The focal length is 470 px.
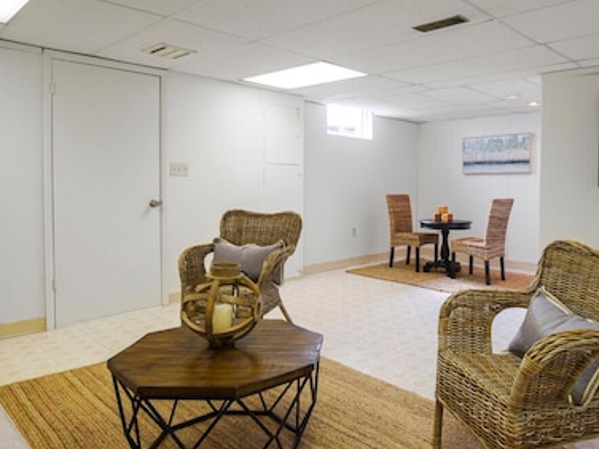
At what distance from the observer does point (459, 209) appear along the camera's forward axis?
7.26 metres

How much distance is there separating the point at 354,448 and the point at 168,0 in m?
2.60

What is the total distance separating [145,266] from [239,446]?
2778mm

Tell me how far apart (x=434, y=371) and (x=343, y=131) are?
429 cm

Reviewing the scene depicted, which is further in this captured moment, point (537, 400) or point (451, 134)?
point (451, 134)

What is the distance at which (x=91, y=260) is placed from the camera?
4391mm

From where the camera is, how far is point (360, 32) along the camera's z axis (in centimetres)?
314

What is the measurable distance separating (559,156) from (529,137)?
2.54 metres

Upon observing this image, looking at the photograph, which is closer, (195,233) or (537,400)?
(537,400)

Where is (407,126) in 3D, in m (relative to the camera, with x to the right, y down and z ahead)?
(1.81, -1.63, 7.52)

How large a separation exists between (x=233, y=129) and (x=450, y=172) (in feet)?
12.6

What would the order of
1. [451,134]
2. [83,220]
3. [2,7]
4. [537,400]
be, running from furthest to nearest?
[451,134] > [83,220] > [2,7] > [537,400]

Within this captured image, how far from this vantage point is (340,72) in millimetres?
4443

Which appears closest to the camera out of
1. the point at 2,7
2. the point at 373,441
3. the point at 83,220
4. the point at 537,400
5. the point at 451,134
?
the point at 537,400

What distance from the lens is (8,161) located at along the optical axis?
3964mm

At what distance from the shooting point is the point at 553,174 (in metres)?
4.02

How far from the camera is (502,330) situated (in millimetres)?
3733

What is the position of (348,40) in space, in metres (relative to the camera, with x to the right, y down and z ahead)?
(0.37, -1.34, 3.34)

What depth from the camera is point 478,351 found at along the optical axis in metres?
2.09

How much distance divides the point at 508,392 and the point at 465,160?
5.95 metres

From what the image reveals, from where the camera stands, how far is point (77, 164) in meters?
4.25

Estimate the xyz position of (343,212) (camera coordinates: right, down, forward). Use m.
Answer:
(0.66, -0.18, 6.67)

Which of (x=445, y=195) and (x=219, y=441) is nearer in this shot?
(x=219, y=441)
